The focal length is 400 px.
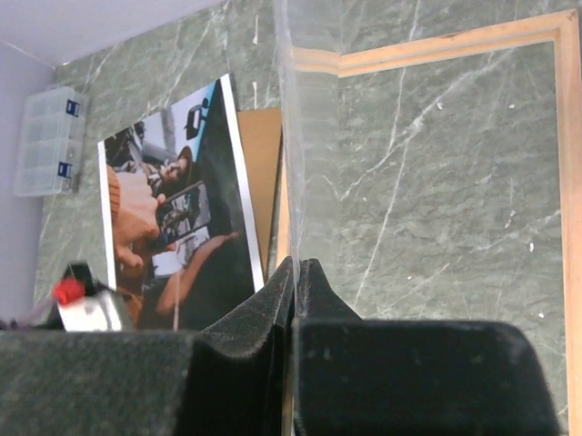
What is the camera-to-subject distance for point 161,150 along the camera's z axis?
664 mm

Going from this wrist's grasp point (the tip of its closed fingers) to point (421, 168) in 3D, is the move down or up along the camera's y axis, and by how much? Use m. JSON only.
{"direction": "up", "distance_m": 0.076}

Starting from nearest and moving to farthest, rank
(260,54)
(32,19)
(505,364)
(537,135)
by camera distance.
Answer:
(505,364), (537,135), (260,54), (32,19)

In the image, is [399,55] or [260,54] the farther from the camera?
[260,54]

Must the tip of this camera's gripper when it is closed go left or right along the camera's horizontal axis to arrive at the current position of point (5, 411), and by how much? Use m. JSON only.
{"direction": "left", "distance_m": 0.026}

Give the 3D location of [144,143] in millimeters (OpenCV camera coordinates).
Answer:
(-249, -126, 687)

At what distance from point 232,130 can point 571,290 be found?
472 millimetres

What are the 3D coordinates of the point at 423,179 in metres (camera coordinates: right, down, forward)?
(0.154, -0.045, 0.449)

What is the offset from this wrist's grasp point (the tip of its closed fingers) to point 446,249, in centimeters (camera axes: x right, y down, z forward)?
(16.7, 1.7, 27.6)

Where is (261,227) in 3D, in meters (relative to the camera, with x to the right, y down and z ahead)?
(-0.039, 0.013, 0.545)

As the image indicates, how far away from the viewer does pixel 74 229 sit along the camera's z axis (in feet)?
2.465

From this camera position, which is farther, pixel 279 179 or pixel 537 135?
pixel 279 179

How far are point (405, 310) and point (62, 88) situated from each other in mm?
729

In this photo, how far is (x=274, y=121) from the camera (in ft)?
1.831

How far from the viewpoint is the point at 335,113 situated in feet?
1.697

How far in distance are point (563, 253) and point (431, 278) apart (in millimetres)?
131

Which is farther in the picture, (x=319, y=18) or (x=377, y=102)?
(x=319, y=18)

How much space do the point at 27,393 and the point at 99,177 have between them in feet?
2.559

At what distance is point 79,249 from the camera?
2.412 feet

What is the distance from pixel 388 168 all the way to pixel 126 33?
581 millimetres

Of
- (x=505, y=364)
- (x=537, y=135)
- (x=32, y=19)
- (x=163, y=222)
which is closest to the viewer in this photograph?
(x=505, y=364)

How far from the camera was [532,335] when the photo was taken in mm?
374

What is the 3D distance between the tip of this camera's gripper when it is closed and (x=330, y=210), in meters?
0.356

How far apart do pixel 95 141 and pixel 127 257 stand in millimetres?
250

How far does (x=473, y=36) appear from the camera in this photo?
1.446ft

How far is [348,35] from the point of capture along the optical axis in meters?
0.524

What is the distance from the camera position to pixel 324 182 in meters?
0.511
